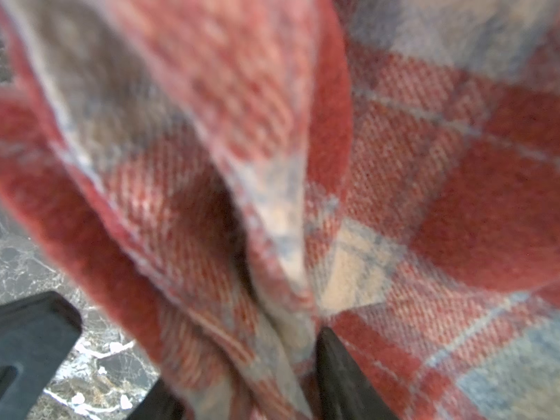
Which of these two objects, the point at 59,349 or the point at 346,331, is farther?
the point at 346,331

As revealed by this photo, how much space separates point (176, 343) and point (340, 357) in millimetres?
51

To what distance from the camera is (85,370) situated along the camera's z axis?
0.488ft

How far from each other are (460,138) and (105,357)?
0.21m

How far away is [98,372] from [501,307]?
8.57 inches

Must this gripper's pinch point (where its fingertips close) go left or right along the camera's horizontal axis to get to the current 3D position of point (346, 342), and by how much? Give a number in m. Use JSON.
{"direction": "right", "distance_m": 0.038}

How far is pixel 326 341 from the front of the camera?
0.272 ft

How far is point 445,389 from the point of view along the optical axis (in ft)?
0.34

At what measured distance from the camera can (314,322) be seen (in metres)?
0.07

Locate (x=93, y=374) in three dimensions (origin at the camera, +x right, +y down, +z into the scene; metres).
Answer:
(-0.125, 0.103, 0.148)

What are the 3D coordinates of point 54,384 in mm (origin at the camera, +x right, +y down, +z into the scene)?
(-161, 116, 155)

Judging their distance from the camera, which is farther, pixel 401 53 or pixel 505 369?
pixel 505 369

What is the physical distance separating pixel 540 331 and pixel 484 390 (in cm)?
3.2

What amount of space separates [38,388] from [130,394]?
0.353ft

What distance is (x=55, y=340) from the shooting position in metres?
0.07

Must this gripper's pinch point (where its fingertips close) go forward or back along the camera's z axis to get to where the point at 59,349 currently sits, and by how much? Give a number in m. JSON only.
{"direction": "back", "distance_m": 0.027}

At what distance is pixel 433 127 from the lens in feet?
0.22

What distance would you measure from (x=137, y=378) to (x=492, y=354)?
0.18 m

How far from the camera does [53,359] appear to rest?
0.218ft

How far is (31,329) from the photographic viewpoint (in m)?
0.06

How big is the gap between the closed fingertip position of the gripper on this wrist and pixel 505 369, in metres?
0.09

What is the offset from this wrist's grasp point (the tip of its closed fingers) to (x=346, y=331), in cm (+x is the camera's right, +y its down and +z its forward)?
(3.8, 0.1, 1.4)

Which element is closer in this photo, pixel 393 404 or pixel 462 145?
pixel 462 145

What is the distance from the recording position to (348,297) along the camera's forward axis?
4.04 inches

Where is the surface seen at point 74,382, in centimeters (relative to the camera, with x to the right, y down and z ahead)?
(-14.3, 11.1, 15.2)
